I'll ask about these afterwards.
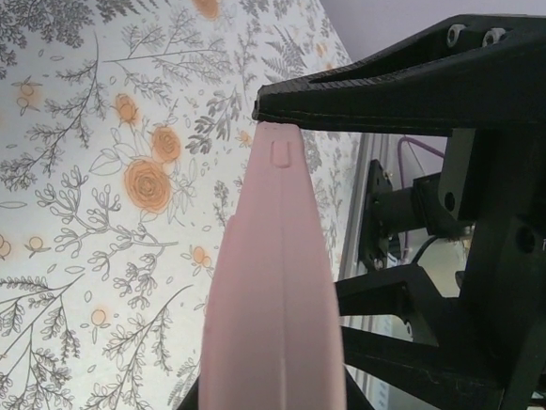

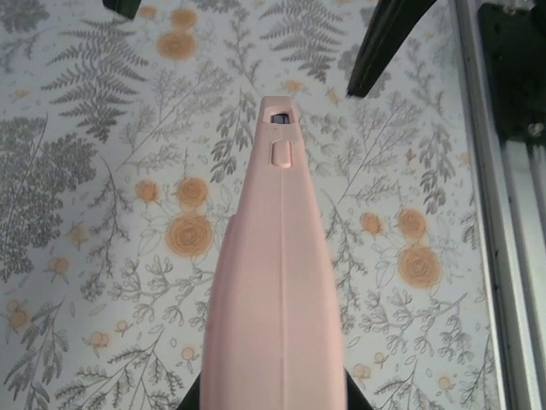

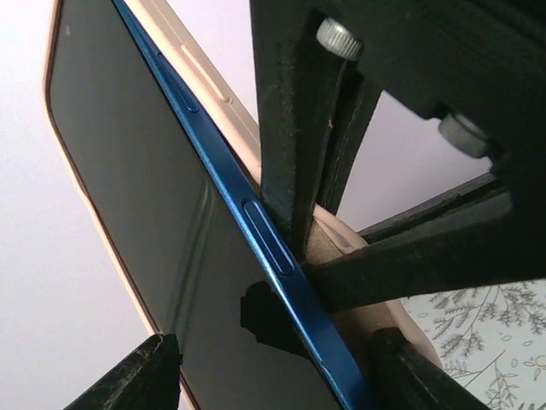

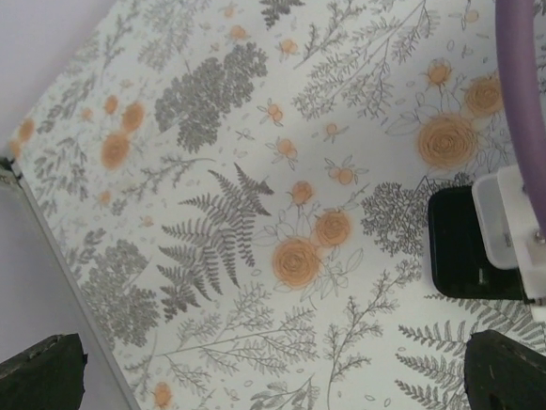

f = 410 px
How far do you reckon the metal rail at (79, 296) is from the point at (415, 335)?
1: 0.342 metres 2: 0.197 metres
1
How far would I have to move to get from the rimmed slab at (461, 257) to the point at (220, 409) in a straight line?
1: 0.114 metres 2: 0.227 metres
2
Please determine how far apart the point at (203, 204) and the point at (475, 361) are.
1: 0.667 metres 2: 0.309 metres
2
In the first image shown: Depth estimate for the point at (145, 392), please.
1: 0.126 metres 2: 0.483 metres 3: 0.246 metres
3
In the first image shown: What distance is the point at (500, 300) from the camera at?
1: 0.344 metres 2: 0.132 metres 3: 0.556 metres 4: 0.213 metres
2
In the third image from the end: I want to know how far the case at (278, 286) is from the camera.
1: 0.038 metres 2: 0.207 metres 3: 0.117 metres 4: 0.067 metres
4
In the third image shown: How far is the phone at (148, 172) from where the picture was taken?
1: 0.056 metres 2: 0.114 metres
2
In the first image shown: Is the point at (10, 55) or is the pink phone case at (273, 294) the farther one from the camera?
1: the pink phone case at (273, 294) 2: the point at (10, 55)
2
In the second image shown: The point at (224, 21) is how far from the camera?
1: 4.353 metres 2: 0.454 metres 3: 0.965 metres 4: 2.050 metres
2
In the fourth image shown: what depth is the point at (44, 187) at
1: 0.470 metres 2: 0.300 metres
1
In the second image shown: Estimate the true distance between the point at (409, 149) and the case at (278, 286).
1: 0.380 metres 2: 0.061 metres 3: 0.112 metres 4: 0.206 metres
1
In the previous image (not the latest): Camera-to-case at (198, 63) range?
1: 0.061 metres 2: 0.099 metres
2
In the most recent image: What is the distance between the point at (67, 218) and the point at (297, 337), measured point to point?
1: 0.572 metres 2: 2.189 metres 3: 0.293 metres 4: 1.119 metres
3
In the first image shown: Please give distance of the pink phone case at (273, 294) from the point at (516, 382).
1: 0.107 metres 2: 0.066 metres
1
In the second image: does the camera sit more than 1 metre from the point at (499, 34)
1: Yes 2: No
2
